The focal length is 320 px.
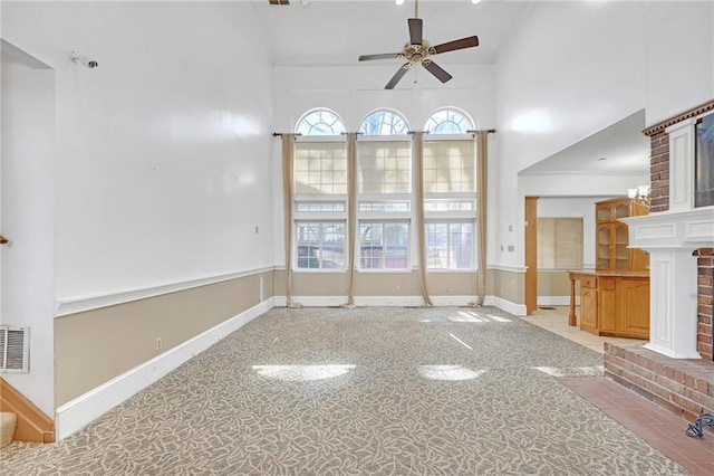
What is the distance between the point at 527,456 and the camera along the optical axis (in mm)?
1984

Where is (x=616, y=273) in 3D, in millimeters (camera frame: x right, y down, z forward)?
(3730, 505, 4660)

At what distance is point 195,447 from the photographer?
207cm

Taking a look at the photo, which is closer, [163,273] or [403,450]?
[403,450]

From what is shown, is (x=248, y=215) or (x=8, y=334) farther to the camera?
(x=248, y=215)

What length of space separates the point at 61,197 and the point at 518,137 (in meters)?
6.52

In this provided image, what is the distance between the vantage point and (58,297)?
214 centimetres

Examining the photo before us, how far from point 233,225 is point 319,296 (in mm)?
2913

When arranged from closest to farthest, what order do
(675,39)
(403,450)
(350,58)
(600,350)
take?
1. (403,450)
2. (675,39)
3. (600,350)
4. (350,58)

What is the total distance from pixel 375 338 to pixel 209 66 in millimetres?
4241

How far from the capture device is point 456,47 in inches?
157

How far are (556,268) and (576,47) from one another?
509 centimetres

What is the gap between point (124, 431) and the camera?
88.0 inches

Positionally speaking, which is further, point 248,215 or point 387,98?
point 387,98

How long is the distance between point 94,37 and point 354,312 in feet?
17.6

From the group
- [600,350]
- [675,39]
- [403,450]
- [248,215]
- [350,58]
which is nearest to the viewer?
[403,450]

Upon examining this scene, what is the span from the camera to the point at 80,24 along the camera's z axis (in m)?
2.34

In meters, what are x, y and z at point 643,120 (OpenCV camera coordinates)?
(3.11, -1.28, 3.52)

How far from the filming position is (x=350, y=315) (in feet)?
20.1

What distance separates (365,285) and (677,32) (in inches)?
230

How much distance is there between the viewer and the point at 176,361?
339 centimetres

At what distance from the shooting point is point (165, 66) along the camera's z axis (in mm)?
3283

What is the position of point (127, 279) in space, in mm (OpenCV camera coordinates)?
(-1929, 352, 2727)
